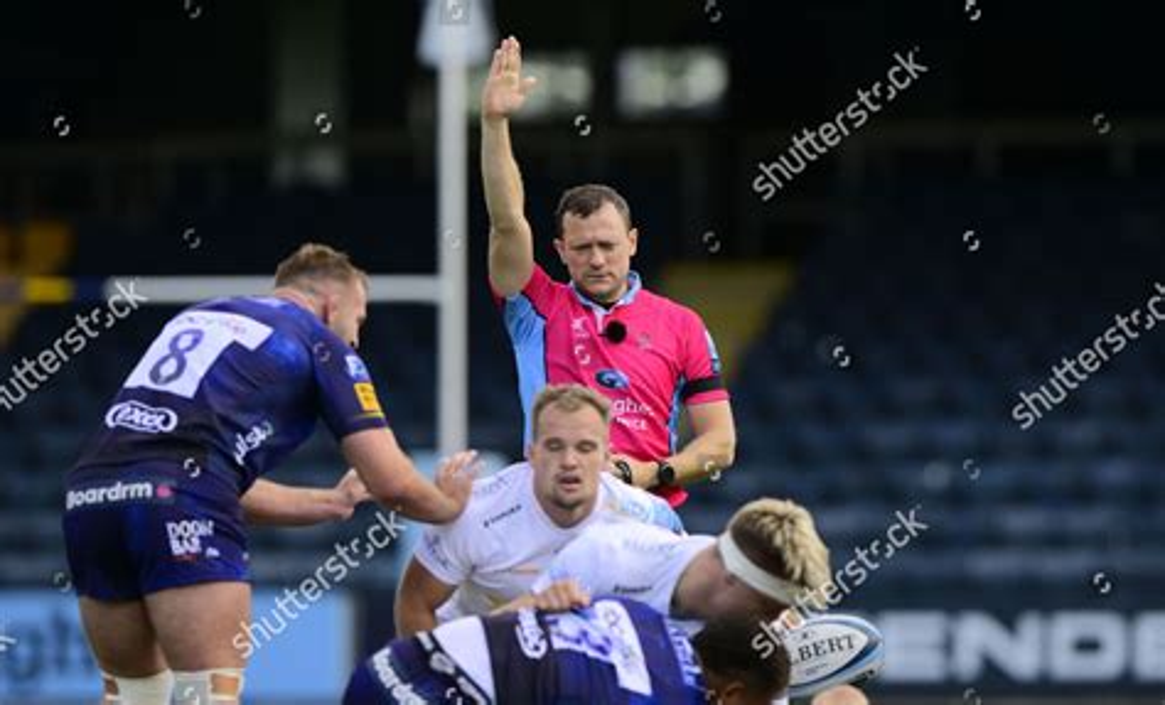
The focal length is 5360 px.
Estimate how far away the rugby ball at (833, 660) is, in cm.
1500.0
